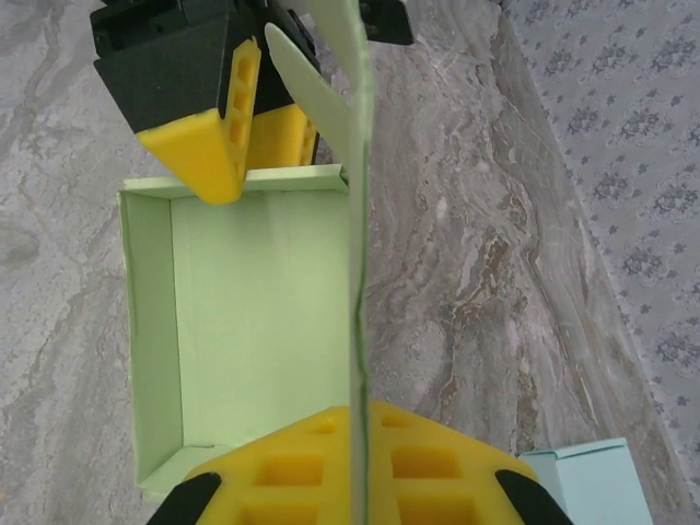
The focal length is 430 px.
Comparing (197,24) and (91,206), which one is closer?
(197,24)

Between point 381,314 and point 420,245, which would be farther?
point 420,245

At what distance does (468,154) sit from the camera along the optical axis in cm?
53.6

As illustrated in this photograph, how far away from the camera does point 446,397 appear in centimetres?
38.3

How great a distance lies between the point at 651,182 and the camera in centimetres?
55.3

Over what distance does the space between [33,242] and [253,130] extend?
0.177 meters

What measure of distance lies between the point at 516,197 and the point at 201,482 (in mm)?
551

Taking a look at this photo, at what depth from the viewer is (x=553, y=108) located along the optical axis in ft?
2.243

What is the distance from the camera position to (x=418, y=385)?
374mm

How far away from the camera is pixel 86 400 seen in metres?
0.263

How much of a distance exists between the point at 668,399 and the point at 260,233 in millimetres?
566

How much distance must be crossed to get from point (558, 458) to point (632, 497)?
9.0 cm

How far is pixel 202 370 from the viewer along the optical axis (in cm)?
23.5

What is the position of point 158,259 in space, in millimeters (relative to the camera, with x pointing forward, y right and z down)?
(219, -99, -2)

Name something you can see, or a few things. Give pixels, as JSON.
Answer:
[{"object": "thin side wall", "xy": [356, 273]}]

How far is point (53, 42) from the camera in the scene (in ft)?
1.132

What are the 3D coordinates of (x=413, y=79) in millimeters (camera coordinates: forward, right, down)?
(546, 80, -236)

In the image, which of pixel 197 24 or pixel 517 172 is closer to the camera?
pixel 197 24
